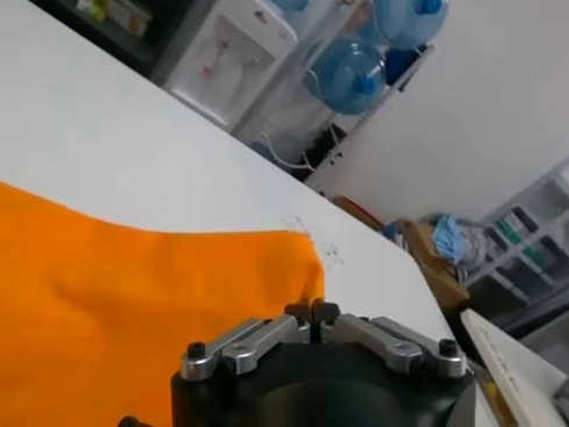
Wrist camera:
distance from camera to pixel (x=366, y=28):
1.44 m
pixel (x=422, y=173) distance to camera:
2.17 m
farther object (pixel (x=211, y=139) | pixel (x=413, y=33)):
Pixel (x=413, y=33)
